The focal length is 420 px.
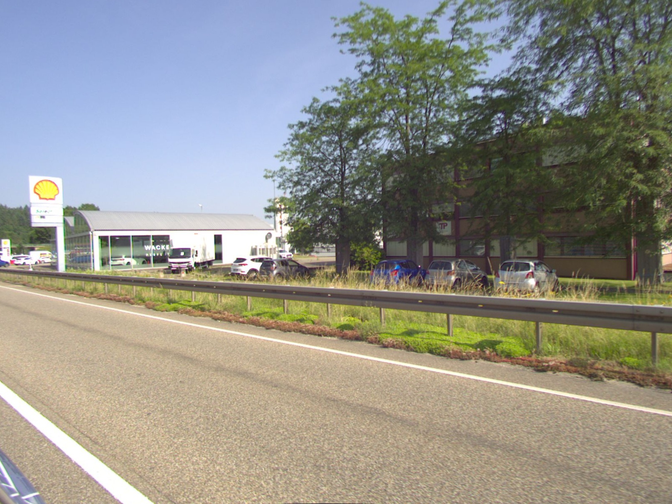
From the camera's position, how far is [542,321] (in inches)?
222

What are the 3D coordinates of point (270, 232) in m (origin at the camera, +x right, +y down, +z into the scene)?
(-8.40, -2.39, 53.30)

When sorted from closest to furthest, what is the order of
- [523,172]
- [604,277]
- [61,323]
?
[61,323], [523,172], [604,277]

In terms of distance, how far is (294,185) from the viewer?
3435cm

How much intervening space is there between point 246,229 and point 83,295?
3530cm

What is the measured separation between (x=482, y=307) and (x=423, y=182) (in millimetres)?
19953

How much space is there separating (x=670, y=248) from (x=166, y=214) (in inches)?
1946

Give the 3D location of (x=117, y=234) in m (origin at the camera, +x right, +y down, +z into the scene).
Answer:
(-21.90, -1.70, 41.59)

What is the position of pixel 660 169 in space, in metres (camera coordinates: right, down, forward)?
(12.50, -3.10, 16.38)

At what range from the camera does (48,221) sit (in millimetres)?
29248

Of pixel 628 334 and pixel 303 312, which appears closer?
pixel 628 334

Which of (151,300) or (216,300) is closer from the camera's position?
(216,300)

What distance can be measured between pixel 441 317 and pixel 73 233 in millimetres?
51997

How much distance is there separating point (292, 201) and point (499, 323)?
22.8m

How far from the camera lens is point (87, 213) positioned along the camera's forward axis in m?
44.9

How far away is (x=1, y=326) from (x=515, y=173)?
20.5 metres

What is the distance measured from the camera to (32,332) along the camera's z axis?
862cm

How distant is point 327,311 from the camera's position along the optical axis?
8544 millimetres

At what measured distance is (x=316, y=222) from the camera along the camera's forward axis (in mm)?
27196

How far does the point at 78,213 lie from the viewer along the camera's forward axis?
45082 mm

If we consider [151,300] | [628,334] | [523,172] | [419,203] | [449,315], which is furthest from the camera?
[419,203]

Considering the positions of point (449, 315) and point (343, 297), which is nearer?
point (449, 315)

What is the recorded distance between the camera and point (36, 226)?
28.8 m
